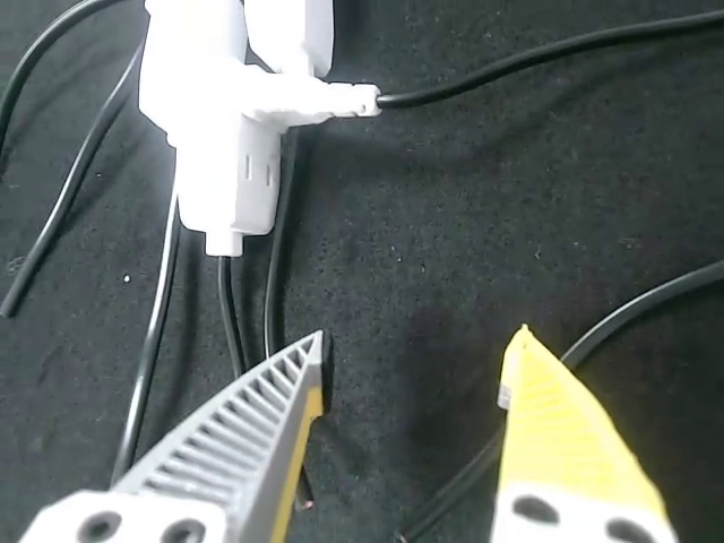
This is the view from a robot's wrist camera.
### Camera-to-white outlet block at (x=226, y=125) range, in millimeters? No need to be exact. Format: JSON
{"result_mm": 145}

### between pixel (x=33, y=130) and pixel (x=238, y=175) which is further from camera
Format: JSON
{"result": "pixel (x=33, y=130)"}

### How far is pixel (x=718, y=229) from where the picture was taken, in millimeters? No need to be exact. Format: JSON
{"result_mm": 136}

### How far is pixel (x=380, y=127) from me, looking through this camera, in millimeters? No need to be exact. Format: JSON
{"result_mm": 168}

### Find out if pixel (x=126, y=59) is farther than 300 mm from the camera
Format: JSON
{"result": false}

